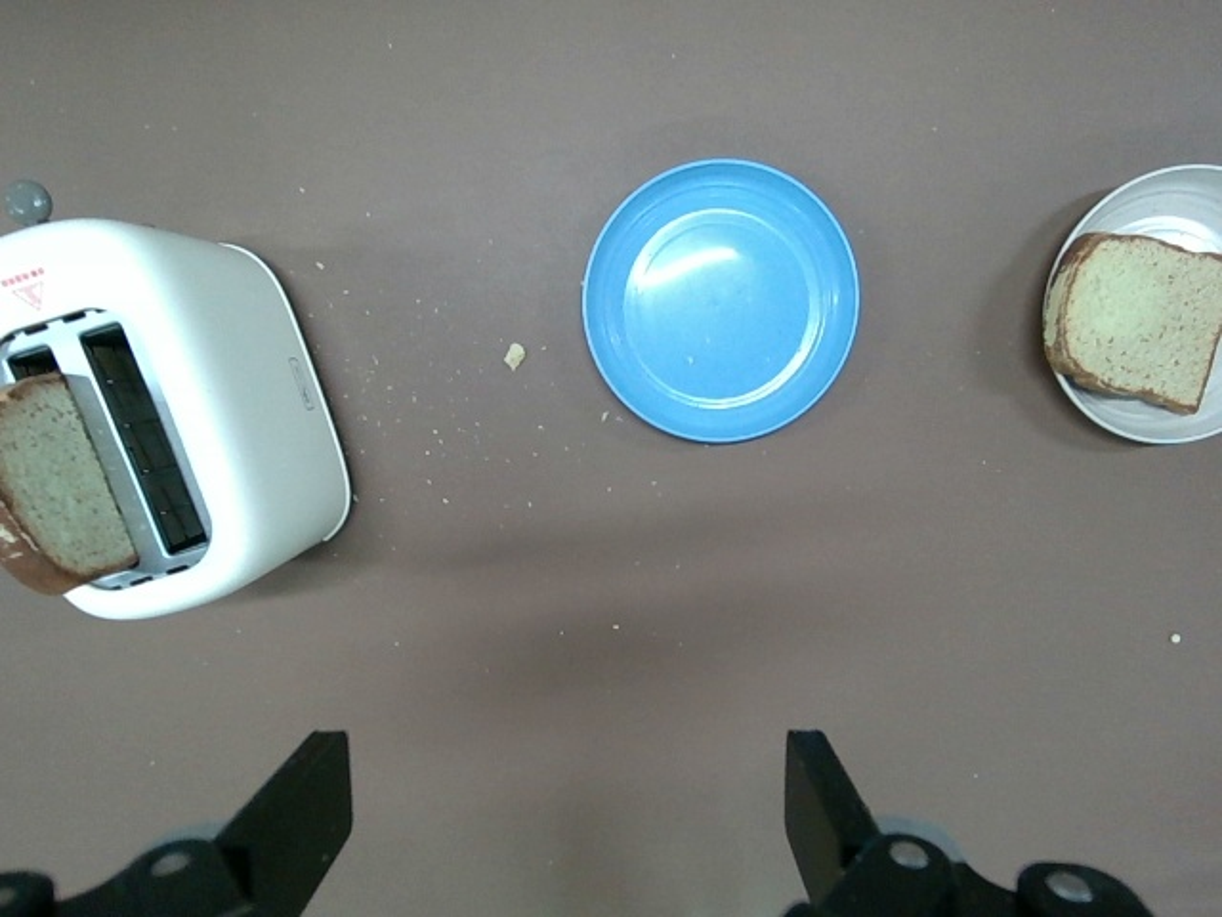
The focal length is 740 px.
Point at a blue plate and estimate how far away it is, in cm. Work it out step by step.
Location: (722, 300)
Edge pixels: (620, 401), (820, 201)
Size in the image = sqrt((820 - 620)^2 + (401 - 201)^2) = 283 px
True size: about 19.8 cm
Depth = focal length * true size / size in the image = 740 * 19.8 / 283 = 51.8 cm
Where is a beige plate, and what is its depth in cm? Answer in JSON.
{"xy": [1148, 201], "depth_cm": 52.9}
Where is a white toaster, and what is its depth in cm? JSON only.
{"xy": [210, 411], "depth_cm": 40.5}
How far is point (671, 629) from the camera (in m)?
0.588
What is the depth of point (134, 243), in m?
0.395
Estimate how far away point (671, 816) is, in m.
0.614
